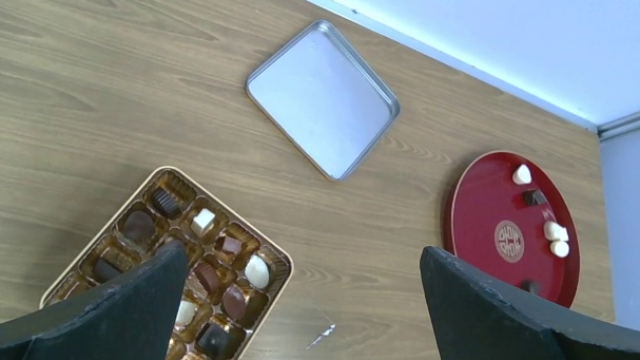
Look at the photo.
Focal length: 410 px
Q: When the gripper slides sideways to push the white sweet at (256, 272), which side of the gripper leads, right or left, from the camera's view?
A: left
Q: If the chocolate at (139, 225) were nudged toward the picture's centre line, which way would it travel, left or right?
A: right
Q: In standard pixel coordinates, does the white sweet at (256, 272) have a larger x-coordinate than the chocolate at (139, 225)?
A: yes
